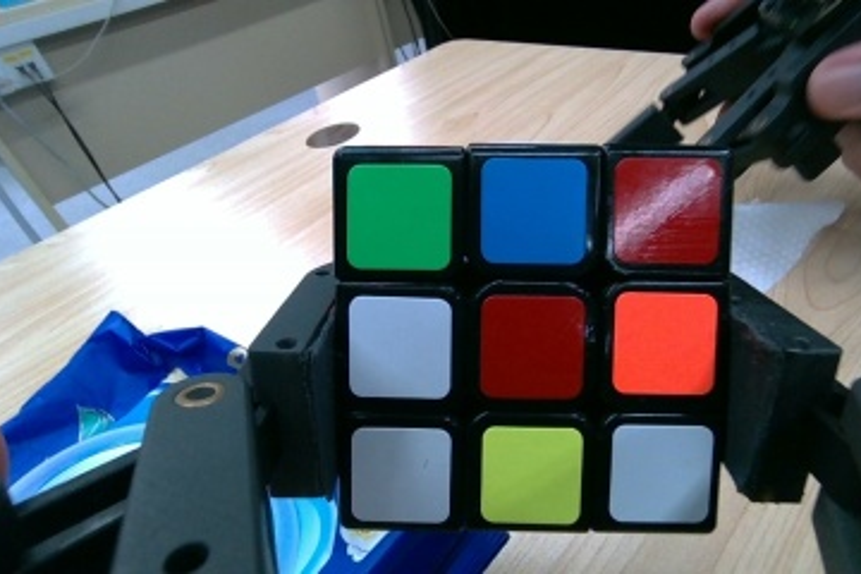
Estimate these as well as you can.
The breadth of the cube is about 6 cm.
